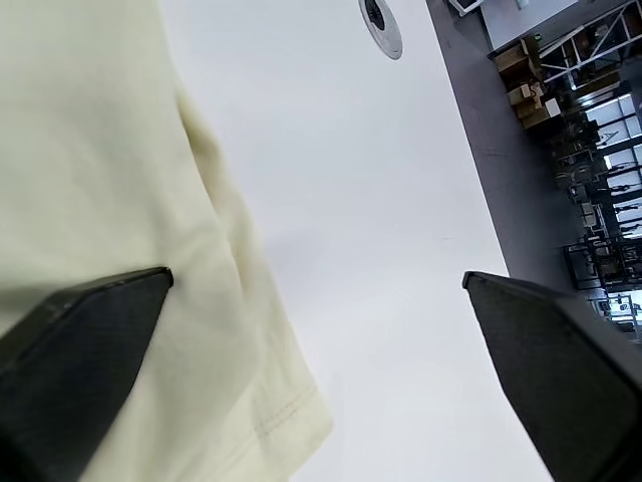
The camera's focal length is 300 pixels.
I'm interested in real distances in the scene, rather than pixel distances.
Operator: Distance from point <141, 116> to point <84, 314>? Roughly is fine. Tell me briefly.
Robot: Best guess: 60 mm.
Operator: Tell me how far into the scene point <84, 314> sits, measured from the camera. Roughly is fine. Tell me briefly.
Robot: It's roughly 60 mm from the lens.
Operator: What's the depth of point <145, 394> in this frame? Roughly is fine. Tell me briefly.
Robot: Somewhere near 83 mm.
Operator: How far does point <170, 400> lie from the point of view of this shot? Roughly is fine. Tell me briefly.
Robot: Its depth is about 86 mm.
